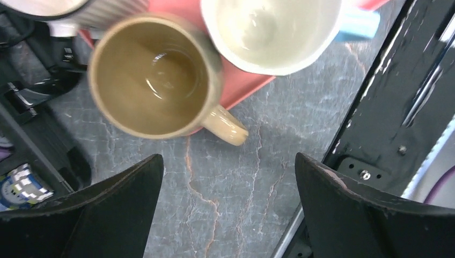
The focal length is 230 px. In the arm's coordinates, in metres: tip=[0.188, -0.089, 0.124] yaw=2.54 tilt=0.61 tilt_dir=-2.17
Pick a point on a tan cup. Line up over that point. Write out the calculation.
Tan cup: pixel (155, 71)
Where the gripper would land: (228, 139)
Gap right in the image ≈ -0.074 m
Gap up in the image ≈ 0.053 m
Image right, in the arm's axes = (cos(yaw), sin(yaw)) = (cos(2.54), sin(2.54)) = (-0.824, 0.566)
Image up, in the arm's axes = (-sin(yaw), cos(yaw)) = (-0.566, -0.824)
Move = gap right × image right + gap up × image up = -0.074 × (-0.824, 0.566) + 0.053 × (-0.566, -0.824) = (0.031, -0.086) m
New position = tip + move = (0.188, -0.089) + (0.031, -0.086) = (0.219, -0.175) m
Length of the move = √(0.031² + (-0.086)²) = 0.091 m
Lined up before moving (within 0.02 m)? 0.091 ≥ 0.02, so no
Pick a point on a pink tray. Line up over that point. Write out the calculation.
Pink tray: pixel (243, 83)
Where the gripper would land: (228, 139)
Gap right in the image ≈ 0.017 m
Gap up in the image ≈ 0.039 m
Image right, in the arm's axes = (cos(yaw), sin(yaw)) = (cos(2.54), sin(2.54)) = (-0.824, 0.566)
Image up, in the arm's axes = (-sin(yaw), cos(yaw)) = (-0.566, -0.824)
Move = gap right × image right + gap up × image up = 0.017 × (-0.824, 0.566) + 0.039 × (-0.566, -0.824) = (-0.036, -0.023) m
New position = tip + move = (0.188, -0.089) + (-0.036, -0.023) = (0.152, -0.112) m
Length of the move = √((-0.036)² + (-0.023)²) = 0.043 m
Lined up before moving (within 0.02 m)? 0.043 ≥ 0.02, so no
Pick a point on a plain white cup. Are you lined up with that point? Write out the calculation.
Plain white cup: pixel (272, 35)
Where the gripper would land: (228, 139)
Gap right in the image ≈ 0.045 m
Gap up in the image ≈ 0.088 m
Image right, in the arm's axes = (cos(yaw), sin(yaw)) = (cos(2.54), sin(2.54)) = (-0.824, 0.566)
Image up, in the arm's axes = (-sin(yaw), cos(yaw)) = (-0.566, -0.824)
Move = gap right × image right + gap up × image up = 0.045 × (-0.824, 0.566) + 0.088 × (-0.566, -0.824) = (-0.087, -0.047) m
New position = tip + move = (0.188, -0.089) + (-0.087, -0.047) = (0.101, -0.136) m
Length of the move = √((-0.087)² + (-0.047)²) = 0.099 m
Lined up (within 0.02 m)? 0.099 ≥ 0.02, so no
